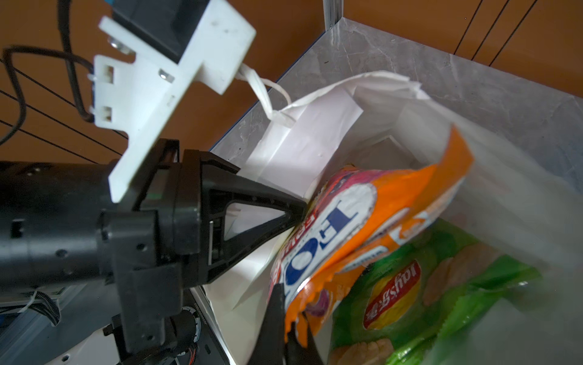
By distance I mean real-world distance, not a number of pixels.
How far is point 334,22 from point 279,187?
672mm

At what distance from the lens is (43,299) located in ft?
1.545

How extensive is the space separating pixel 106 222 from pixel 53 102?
0.397 m

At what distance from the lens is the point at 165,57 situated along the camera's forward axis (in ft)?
0.266

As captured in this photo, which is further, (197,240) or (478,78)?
(478,78)

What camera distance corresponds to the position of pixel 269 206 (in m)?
0.117

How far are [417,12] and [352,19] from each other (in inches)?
7.15

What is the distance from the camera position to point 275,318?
71 mm

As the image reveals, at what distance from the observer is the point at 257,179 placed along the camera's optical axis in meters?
0.133

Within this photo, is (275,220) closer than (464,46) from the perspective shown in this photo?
Yes

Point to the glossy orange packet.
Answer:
[407,192]

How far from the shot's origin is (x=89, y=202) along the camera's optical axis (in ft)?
0.304

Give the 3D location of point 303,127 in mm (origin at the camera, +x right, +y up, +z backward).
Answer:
(11, 28, -126)

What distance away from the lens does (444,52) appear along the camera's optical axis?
46.8 cm

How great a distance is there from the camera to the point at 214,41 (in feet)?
0.273

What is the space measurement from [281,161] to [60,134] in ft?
1.472

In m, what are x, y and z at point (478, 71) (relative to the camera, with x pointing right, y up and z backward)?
(0.408, 0.207, -0.431)

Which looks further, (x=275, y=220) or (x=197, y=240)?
(x=275, y=220)
